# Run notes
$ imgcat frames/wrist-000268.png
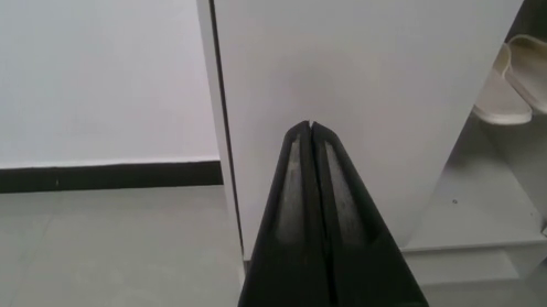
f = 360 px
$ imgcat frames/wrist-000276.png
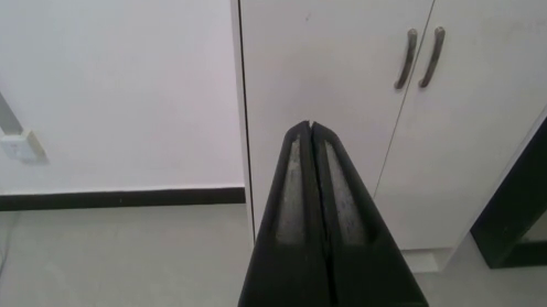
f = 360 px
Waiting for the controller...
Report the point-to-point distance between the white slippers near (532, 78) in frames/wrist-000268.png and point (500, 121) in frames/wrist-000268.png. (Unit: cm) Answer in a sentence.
They're about 12cm apart.
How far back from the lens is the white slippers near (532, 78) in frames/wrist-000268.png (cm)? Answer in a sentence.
I'd estimate 46cm.
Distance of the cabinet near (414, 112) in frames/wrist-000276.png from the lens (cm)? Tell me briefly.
Maybe 57cm.
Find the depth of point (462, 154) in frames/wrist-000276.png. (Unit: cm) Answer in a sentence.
The depth is 65cm.
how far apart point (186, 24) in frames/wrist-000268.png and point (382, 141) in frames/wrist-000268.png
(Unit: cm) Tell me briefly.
Somewhere around 36cm.
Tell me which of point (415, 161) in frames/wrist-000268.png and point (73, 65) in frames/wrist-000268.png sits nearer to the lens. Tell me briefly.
Point (415, 161) in frames/wrist-000268.png, it seems.
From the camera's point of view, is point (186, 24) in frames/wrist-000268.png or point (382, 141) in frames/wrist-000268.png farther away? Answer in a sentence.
That would be point (186, 24) in frames/wrist-000268.png.
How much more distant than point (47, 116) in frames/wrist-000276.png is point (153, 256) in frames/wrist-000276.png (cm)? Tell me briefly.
14cm.
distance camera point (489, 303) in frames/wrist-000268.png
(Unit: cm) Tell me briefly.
Roughly 62cm from the viewpoint.
